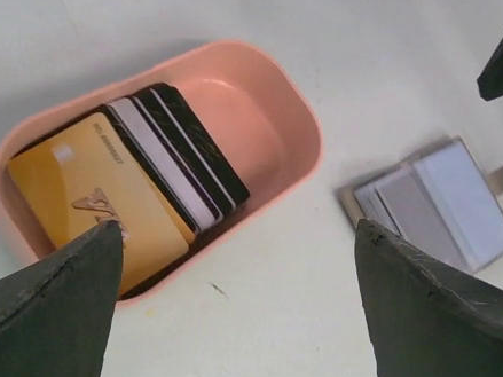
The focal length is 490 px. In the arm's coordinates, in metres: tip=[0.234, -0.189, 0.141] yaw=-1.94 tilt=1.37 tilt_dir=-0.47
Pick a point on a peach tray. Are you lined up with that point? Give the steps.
Peach tray: pixel (249, 104)
Spot straight below the gripper: (149, 291)
Error right in the picture ≈ 0.070 m
Error up in the picture ≈ 0.144 m
Picture right, in the arm's axes = (cos(yaw), sin(yaw)) = (cos(-1.94), sin(-1.94)) = (-0.361, -0.933)
Picture up, in the arm's axes = (-sin(yaw), cos(yaw)) = (0.933, -0.361)
Move = error right * picture right + error up * picture up = 0.070 * (-0.361, -0.933) + 0.144 * (0.933, -0.361) = (0.109, -0.117) m
Target = tip + move = (0.234, -0.189) + (0.109, -0.117) = (0.343, -0.306) m
Length of the move = sqrt(0.109^2 + (-0.117)^2) = 0.160 m
Lined up (within 0.02 m)? 0.160 >= 0.02, so no
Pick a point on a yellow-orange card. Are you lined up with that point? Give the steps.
Yellow-orange card: pixel (84, 182)
Spot straight below the gripper: (149, 291)
Error right in the picture ≈ -0.033 m
Error up in the picture ≈ 0.055 m
Picture right, in the arm's axes = (cos(yaw), sin(yaw)) = (cos(-1.94), sin(-1.94)) = (-0.361, -0.933)
Picture up, in the arm's axes = (-sin(yaw), cos(yaw)) = (0.933, -0.361)
Move = error right * picture right + error up * picture up = -0.033 * (-0.361, -0.933) + 0.055 * (0.933, -0.361) = (0.063, 0.011) m
Target = tip + move = (0.234, -0.189) + (0.063, 0.011) = (0.297, -0.178) m
Length of the move = sqrt(0.063^2 + 0.011^2) = 0.064 m
Lined up (within 0.02 m)? 0.064 >= 0.02, so no
